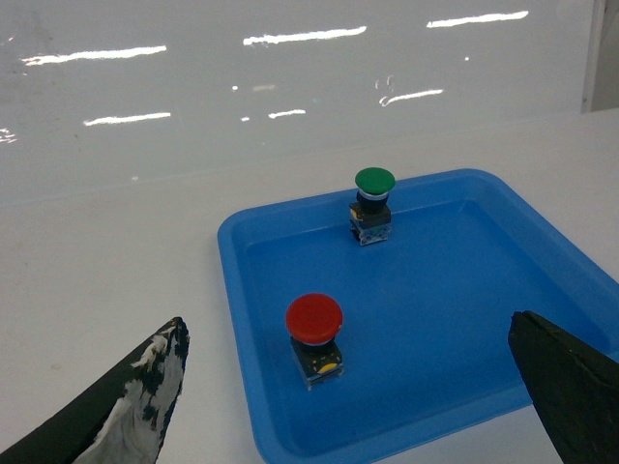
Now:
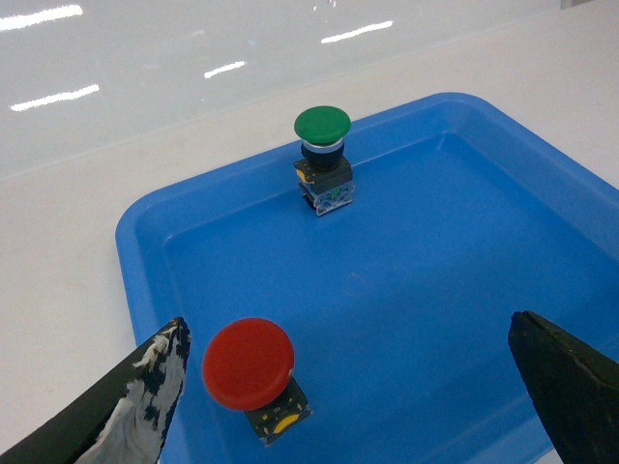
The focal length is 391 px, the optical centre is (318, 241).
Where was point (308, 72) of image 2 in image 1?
[364, 138]
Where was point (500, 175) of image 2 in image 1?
[505, 236]
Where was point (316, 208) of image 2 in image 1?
[360, 239]
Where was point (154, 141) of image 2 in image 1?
[240, 174]
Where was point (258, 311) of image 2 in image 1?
hidden
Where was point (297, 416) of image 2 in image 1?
[335, 365]
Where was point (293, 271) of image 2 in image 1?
[339, 281]
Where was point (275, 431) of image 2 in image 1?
[320, 371]
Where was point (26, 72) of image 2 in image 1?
[164, 114]
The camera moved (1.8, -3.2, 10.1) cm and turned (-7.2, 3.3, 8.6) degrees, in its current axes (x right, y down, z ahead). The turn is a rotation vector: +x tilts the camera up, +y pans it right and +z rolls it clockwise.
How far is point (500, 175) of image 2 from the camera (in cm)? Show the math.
Match in image 1: (505, 236)
Lens distortion: small
With the camera's turn undone = (505, 236) rotated by (7.2, -3.3, -8.6) degrees = (474, 161)
Parallax in x = 474 - 500 = -26 px
Pixels from centre = 474 - 318 = 156 px
Depth = (focal length · move right - pixels from centre · move ahead) / parallax = (391 · 1.8 - 156 · 10.1) / (-26) = (703.8 - 1575.6) / (-26) = -871.8 / (-26) = 33.5 cm
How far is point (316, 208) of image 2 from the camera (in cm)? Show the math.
Match in image 1: (360, 239)
Lens distortion: small
With the camera's turn undone = (360, 239) rotated by (7.2, -3.3, -8.6) degrees = (333, 185)
Parallax in y = 185 - 208 = -23 px
Pixels from centre = 185 - 241 = -56 px
Depth = (focal length · move down - pixels from centre · move ahead) / parallax = (391 · (-3.2) - (-56) · 10.1) / (-23) = (-1251.2 - (-565.6)) / (-23) = -685.6 / (-23) = 29.8 cm
